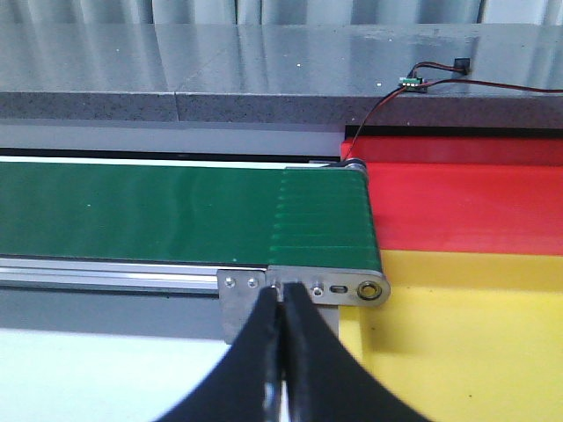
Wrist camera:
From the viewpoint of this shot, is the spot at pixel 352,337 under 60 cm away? yes
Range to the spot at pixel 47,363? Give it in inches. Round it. 12 in.
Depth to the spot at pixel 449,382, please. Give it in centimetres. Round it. I'd say 29 cm.
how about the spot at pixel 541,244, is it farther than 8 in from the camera yes
